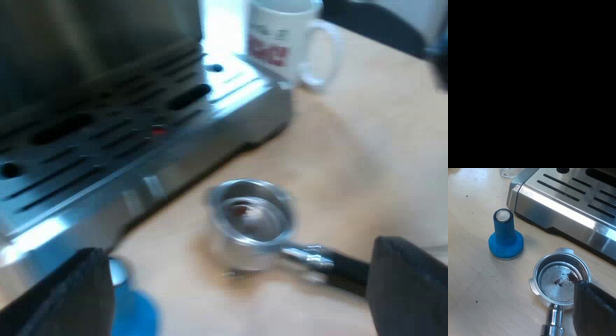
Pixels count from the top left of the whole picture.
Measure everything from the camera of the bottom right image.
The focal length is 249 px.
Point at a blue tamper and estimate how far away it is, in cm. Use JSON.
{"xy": [505, 237], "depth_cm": 32.9}
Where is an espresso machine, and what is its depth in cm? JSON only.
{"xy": [578, 190], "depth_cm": 34.3}
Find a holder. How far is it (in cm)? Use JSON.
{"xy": [561, 278], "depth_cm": 28.4}
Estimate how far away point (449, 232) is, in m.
0.390
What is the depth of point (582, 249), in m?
0.355
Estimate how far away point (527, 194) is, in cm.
34.8
